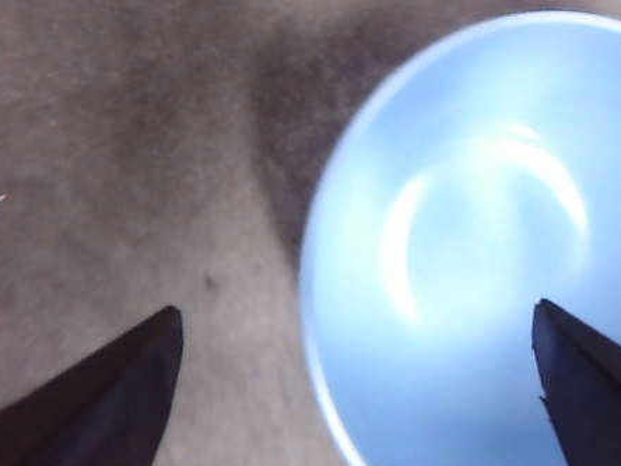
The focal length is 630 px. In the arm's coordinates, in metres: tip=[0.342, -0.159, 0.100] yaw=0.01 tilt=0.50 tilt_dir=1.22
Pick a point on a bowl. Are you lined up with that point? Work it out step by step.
Bowl: pixel (547, 253)
Spot straight below the gripper: (335, 302)
Offset right in the picture ≈ 0.073 m
Offset up in the picture ≈ 0.011 m
Picture right, in the arm's axes = (cos(yaw), sin(yaw)) = (cos(0.01), sin(0.01)) = (1.000, 0.010)
Picture up, in the arm's axes = (-sin(yaw), cos(yaw)) = (-0.010, 1.000)
Move = offset right × picture right + offset up × picture up = 0.073 × (1.000, 0.010) + 0.011 × (-0.010, 1.000) = (0.073, 0.012) m
New position = tip + move = (0.342, -0.159) + (0.073, 0.012) = (0.415, -0.147) m
Length of the move = √(0.073² + 0.012²) = 0.074 m
Lined up (within 0.02 m)? 0.074 ≥ 0.02, so no
